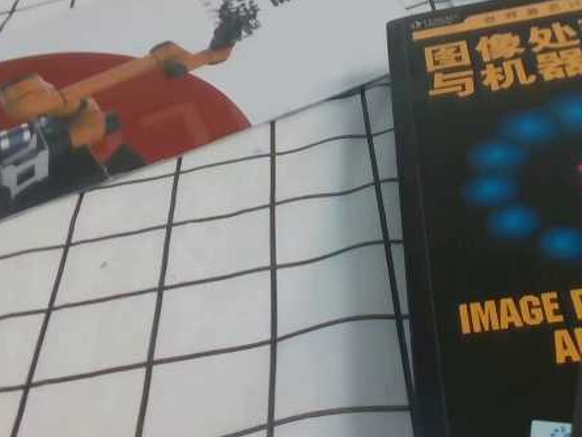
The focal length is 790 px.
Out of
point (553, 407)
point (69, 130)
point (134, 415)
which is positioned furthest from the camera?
point (69, 130)

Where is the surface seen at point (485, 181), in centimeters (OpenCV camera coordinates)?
(7.0, -1.4, 28.4)

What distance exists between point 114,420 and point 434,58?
8.02 inches

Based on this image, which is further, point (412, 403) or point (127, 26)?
point (127, 26)

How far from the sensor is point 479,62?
343 mm

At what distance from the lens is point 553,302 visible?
23.4 cm

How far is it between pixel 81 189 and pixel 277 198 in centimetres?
10.8

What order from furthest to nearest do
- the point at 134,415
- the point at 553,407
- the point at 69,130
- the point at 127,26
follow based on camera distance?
the point at 127,26 > the point at 69,130 > the point at 134,415 > the point at 553,407

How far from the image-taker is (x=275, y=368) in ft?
0.94

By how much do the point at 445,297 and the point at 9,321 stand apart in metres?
0.19

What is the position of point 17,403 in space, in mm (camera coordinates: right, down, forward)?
(-103, 70, 308)

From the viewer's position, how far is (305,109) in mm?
411

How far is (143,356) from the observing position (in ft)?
1.02

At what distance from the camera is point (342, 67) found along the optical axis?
17.01 inches

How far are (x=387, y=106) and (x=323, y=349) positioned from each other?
15.2cm

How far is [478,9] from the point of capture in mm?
376

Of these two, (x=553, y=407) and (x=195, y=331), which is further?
(x=195, y=331)

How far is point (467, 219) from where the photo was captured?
0.27 m

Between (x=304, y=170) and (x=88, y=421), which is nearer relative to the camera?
(x=88, y=421)

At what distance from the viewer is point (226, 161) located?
1.292 ft

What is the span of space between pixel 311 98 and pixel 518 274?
0.646 ft

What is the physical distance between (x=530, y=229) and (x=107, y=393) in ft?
0.54

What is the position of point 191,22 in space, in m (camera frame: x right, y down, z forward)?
(-0.062, -0.124, 0.514)
